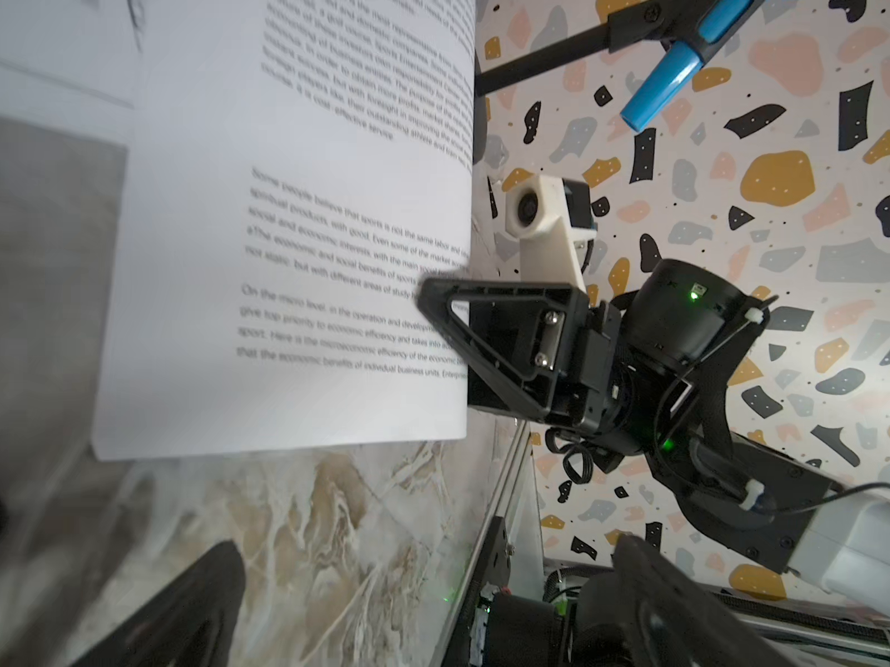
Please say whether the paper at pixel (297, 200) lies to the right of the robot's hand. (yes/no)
no

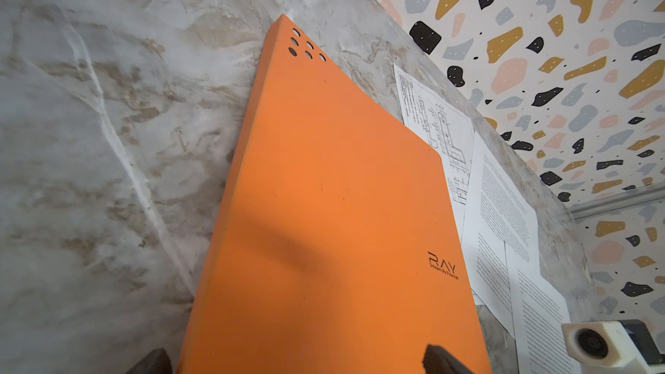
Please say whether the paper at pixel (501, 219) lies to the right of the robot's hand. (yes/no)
yes

